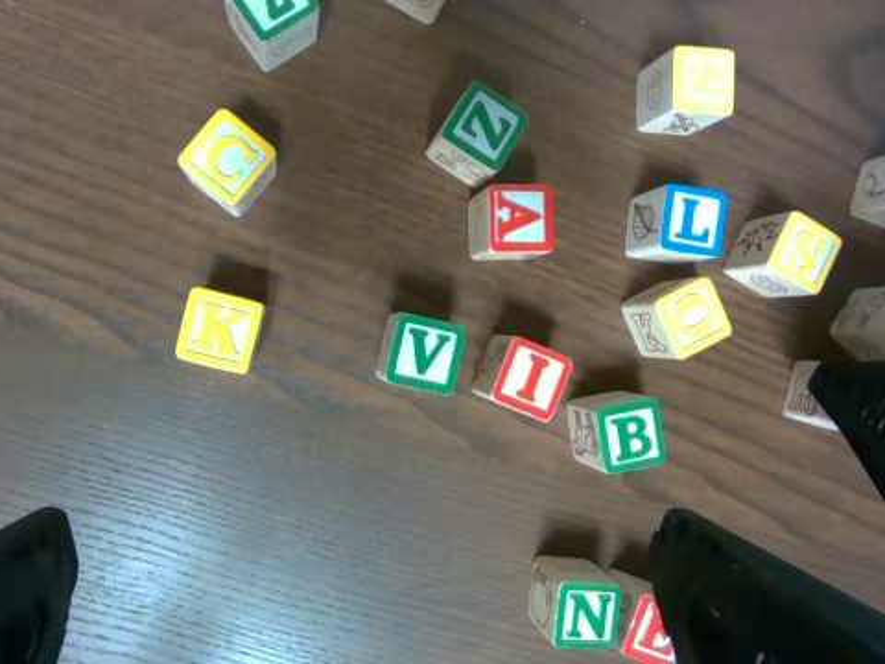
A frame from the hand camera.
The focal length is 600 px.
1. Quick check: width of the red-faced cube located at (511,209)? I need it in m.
0.036 m.
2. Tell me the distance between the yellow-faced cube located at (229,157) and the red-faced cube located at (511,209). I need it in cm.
12.1 cm.
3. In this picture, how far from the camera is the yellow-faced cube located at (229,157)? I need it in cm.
24.4 cm.
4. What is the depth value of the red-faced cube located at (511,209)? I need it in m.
0.258 m.
